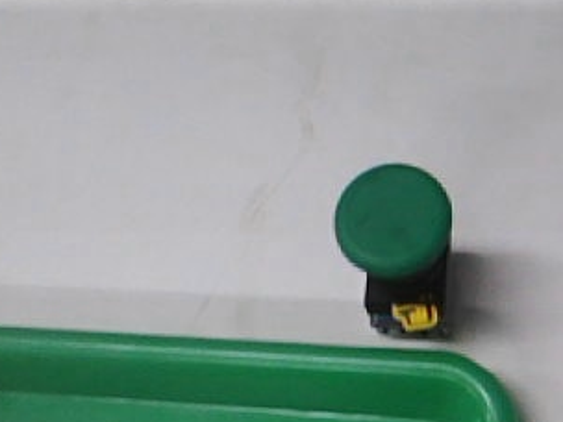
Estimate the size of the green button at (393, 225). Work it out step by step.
Actual size: about 4.0 cm
Endpoints: (393, 163), (393, 278)
Apparent size = 278 - 163 = 115 px
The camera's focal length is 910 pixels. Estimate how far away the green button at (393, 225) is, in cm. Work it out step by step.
Distance from the camera = focal length * actual size / apparent size = 910 * 4.0 / 115 = 31.7 cm
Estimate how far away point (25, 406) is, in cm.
37.4
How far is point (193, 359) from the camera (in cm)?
34.4
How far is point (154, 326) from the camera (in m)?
0.38
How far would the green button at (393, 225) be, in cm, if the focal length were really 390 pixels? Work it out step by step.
Distance from the camera = focal length * actual size / apparent size = 390 * 4.0 / 115 = 13.6 cm
